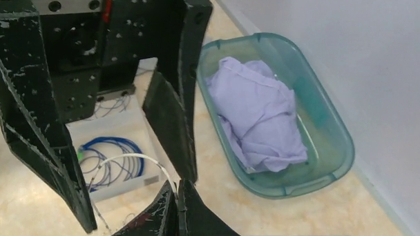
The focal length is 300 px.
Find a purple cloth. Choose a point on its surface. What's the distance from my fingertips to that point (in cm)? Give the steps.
Where the fingertips would meet: pixel (180, 185), depth ≈ 14.9 cm
Purple cloth: pixel (261, 114), depth ≈ 57.6 cm
Ahead = object depth - fingertip depth = 57.6 - 14.9 = 42.7 cm
Right of the fingertips ≈ 14.5 cm
Down from the fingertips ≈ -7.7 cm
Distance = sqrt(ahead^2 + right^2 + down^2) = sqrt(42.7^2 + 14.5^2 + (-7.7)^2) = 45.7 cm
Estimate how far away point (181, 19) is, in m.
0.170
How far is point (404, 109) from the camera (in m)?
0.516
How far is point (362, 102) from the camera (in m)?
0.589
